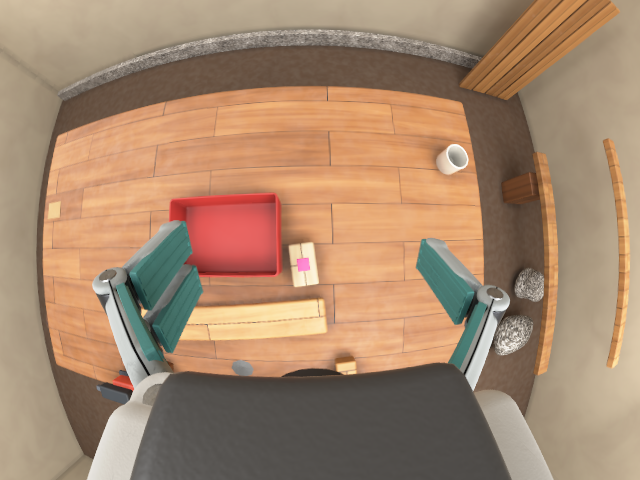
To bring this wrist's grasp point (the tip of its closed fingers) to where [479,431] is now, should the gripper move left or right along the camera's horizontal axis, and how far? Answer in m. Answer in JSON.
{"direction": "right", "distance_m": 0.020}

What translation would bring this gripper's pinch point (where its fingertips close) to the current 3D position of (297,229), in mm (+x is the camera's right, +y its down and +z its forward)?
(-48, -34, 505)

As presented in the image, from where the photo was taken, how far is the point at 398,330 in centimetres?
63.7

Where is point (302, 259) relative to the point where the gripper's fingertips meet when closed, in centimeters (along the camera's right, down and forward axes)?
(-3.3, 3.6, 46.5)

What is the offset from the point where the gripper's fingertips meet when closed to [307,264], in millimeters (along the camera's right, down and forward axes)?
(-22, 48, 465)

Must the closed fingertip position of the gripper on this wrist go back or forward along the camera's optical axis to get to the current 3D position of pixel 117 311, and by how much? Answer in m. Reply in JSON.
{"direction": "back", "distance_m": 0.074}

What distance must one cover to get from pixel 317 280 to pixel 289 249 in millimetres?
97

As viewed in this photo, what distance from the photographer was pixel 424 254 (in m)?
0.13

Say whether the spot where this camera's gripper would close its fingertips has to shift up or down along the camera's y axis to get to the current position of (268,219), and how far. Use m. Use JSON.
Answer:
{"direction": "up", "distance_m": 0.059}

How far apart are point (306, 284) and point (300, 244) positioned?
94mm

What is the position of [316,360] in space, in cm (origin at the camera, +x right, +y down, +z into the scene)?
(-0.9, 31.0, 62.2)

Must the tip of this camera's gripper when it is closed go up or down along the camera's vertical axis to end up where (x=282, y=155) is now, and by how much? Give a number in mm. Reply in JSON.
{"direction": "up", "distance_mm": 227}

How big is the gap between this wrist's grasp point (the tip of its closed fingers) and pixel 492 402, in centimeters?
10.8

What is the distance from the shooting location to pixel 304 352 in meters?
0.62

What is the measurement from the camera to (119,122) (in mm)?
624

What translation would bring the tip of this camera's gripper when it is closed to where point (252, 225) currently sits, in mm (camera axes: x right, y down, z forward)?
(-159, -44, 496)

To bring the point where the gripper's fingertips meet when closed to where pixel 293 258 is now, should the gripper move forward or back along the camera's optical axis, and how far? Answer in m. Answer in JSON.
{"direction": "forward", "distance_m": 0.466}

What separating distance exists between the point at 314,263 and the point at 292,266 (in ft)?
0.17

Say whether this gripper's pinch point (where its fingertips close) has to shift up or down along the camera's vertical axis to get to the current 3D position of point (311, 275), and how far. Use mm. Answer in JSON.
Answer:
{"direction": "down", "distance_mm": 74}

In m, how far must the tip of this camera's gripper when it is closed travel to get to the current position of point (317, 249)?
0.51
